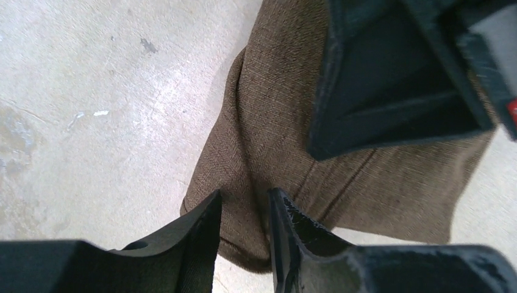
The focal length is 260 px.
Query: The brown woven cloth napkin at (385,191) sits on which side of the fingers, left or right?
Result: right
